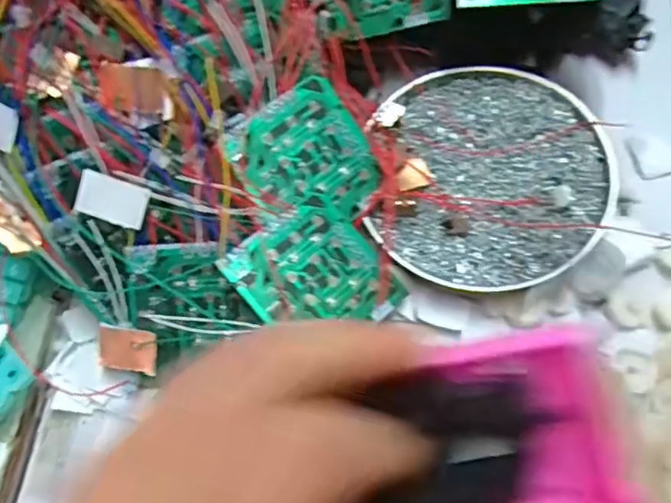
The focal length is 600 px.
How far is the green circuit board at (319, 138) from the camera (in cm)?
30.8
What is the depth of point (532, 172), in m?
0.32
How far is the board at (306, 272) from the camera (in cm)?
29.5
